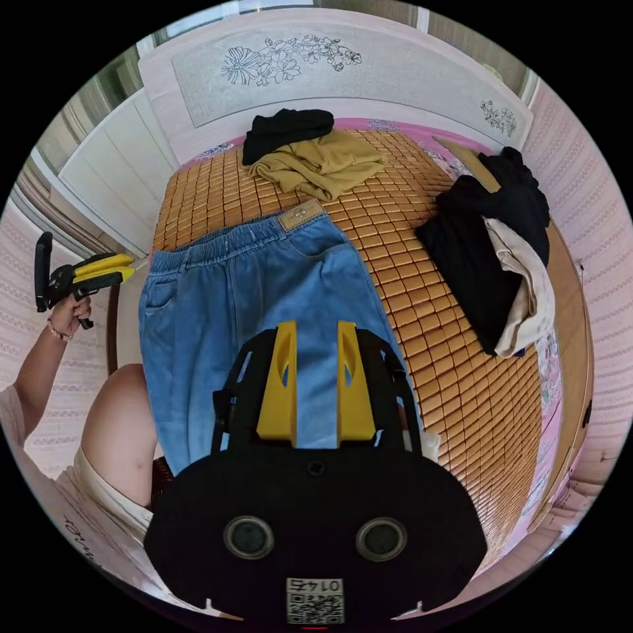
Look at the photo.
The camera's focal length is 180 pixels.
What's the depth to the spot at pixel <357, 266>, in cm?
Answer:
The spot at pixel <357, 266> sits about 25.8 cm away.
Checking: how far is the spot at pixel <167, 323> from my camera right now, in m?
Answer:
It's roughly 0.248 m from the lens.
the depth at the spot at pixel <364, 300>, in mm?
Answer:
Maybe 249 mm.
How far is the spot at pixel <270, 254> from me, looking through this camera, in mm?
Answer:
Estimated at 272 mm.
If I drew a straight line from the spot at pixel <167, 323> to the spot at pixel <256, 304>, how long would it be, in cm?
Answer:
About 16.7 cm, straight-line.
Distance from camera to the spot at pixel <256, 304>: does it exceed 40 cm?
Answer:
no
